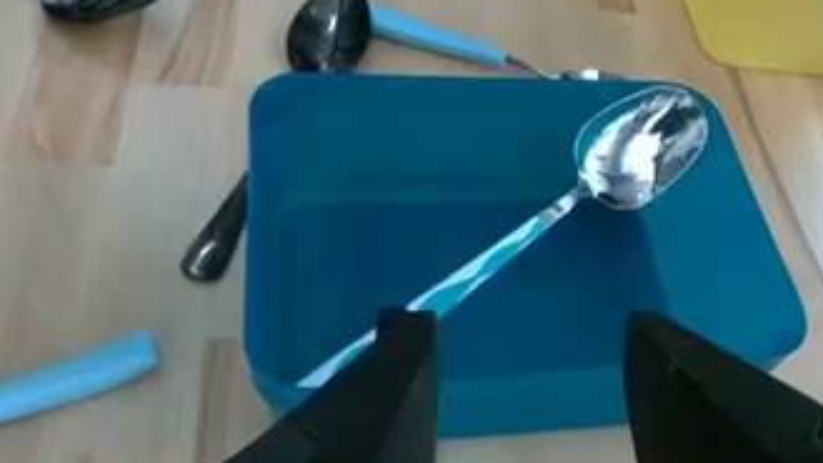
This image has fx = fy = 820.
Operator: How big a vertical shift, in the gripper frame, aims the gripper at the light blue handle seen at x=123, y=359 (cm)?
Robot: 8.9 centimeters down
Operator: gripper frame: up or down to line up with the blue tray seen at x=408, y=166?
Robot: down
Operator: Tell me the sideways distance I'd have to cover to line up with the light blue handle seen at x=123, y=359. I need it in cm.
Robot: 13.2 centimeters to the left
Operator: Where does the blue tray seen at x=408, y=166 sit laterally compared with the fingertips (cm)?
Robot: 3.8 centimeters to the left
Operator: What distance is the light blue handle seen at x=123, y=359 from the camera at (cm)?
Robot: 28.1 centimeters
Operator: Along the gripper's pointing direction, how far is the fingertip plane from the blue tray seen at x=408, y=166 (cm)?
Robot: 23.1 centimeters
